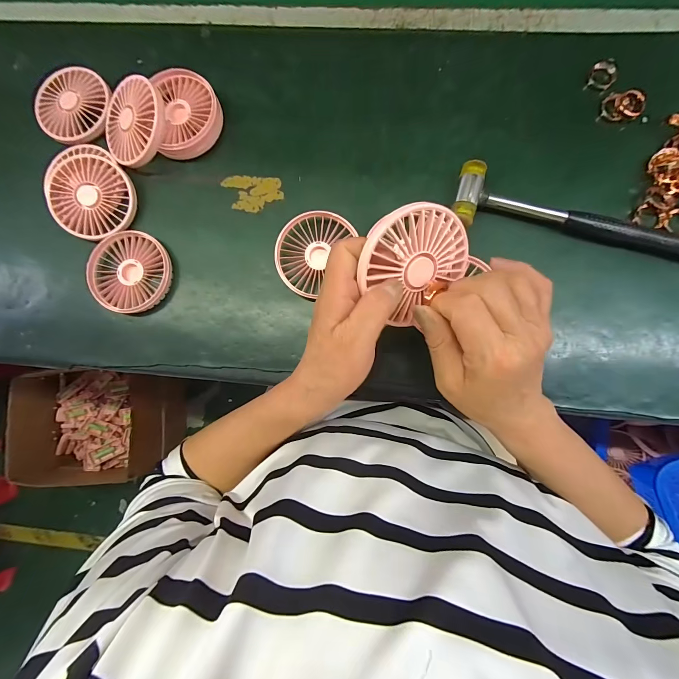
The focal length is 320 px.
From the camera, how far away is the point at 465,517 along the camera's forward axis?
7.86 inches

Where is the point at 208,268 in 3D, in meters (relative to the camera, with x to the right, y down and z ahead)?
(-0.144, -0.078, 0.347)

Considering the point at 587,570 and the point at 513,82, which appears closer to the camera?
the point at 587,570

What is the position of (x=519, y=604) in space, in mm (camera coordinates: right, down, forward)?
(92, 136, 162)

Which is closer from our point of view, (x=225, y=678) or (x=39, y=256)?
(x=225, y=678)

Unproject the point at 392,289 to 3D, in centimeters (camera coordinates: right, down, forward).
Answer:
(3.5, -3.3, 20.9)

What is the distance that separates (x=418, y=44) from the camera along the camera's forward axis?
1.141 feet

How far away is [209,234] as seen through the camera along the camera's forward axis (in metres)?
0.350

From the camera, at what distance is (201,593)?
0.158m

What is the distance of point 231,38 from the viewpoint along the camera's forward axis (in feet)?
1.185

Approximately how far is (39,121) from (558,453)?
2.039 feet

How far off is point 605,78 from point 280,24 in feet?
1.171

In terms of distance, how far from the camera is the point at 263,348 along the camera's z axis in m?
0.333

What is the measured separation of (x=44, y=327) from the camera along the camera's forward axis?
0.351 metres

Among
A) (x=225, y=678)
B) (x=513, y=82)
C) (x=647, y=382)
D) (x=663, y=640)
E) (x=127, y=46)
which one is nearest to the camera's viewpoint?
(x=225, y=678)

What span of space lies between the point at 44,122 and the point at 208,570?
499 mm

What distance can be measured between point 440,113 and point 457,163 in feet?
0.194

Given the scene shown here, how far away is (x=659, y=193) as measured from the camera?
309 mm

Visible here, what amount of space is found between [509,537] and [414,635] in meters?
0.092

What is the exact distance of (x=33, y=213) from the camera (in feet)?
1.246

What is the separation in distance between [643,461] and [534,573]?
0.663 metres

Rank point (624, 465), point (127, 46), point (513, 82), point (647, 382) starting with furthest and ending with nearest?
1. point (624, 465)
2. point (127, 46)
3. point (513, 82)
4. point (647, 382)

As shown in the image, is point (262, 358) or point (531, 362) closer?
point (531, 362)
